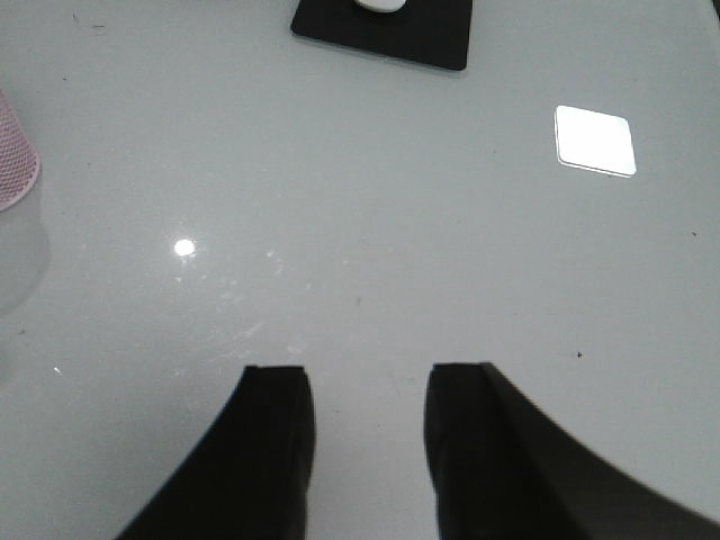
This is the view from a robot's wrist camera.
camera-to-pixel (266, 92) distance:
0.456 m
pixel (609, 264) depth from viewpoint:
0.410 m
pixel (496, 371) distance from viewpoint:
0.113 m
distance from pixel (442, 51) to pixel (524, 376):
0.312 m
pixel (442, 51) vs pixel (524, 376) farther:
pixel (442, 51)
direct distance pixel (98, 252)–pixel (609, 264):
0.356 m
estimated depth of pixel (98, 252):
0.358 m
